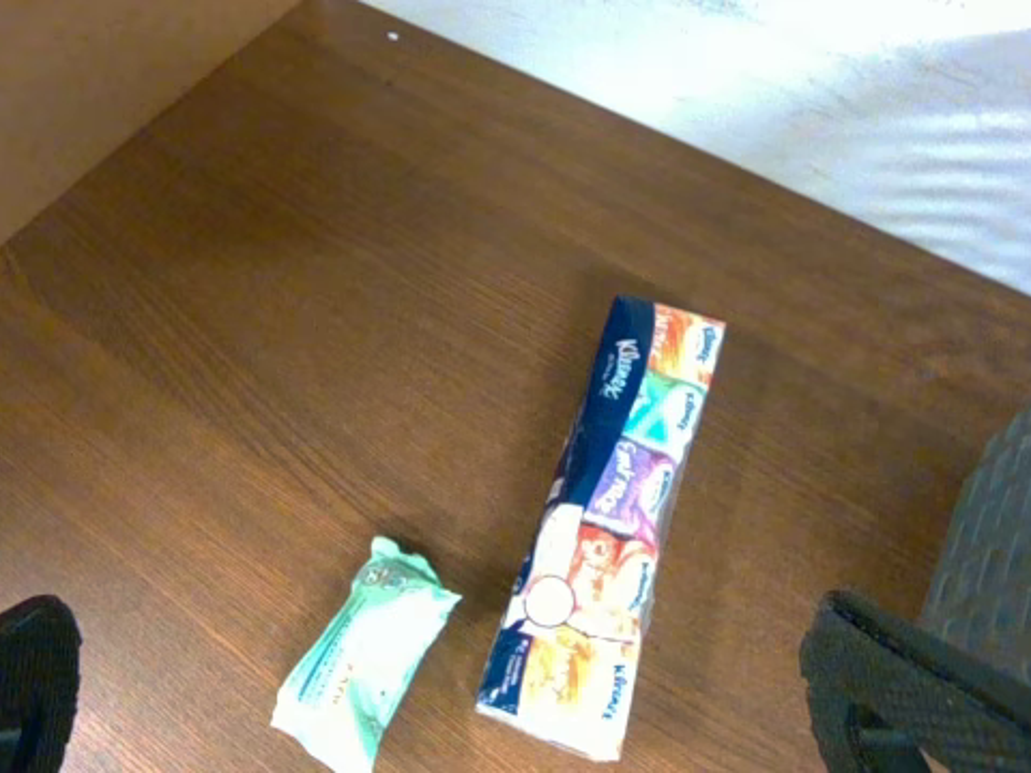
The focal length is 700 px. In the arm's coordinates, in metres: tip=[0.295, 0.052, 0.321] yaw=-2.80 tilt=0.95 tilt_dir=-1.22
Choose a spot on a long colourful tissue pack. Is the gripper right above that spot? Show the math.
Long colourful tissue pack: at (559, 679)
Going straight down, the gripper lands at: (469, 733)
Error right in the image: about 0.045 m
Error up in the image: about 0.023 m
Image right, in the arm's axes = (cos(yaw), sin(yaw)) = (cos(-2.80), sin(-2.80)) = (-0.942, -0.335)
Image up, in the arm's axes = (-sin(yaw), cos(yaw)) = (0.335, -0.942)
Move = error right * image right + error up * image up = 0.045 * (-0.942, -0.335) + 0.023 * (0.335, -0.942) = (-0.035, -0.037) m
Goal = tip + move = (0.295, 0.052) + (-0.035, -0.037) = (0.260, 0.015) m
Length of the move = sqrt((-0.035)^2 + (-0.037)^2) = 0.051 m
Lined up (within 0.02 m)? 0.051 >= 0.02, so no
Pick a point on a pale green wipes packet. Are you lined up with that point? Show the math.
Pale green wipes packet: at (344, 688)
Going straight down, the gripper lands at: (469, 733)
Error right in the image: about -0.067 m
Error up in the image: about 0.021 m
Image right, in the arm's axes = (cos(yaw), sin(yaw)) = (cos(-2.80), sin(-2.80)) = (-0.942, -0.335)
Image up, in the arm's axes = (-sin(yaw), cos(yaw)) = (0.335, -0.942)
Move = error right * image right + error up * image up = -0.067 * (-0.942, -0.335) + 0.021 * (0.335, -0.942) = (0.070, 0.003) m
Goal = tip + move = (0.295, 0.052) + (0.070, 0.003) = (0.365, 0.055) m
Length of the move = sqrt(0.070^2 + 0.003^2) = 0.070 m
Lined up (within 0.02 m)? 0.070 >= 0.02, so no
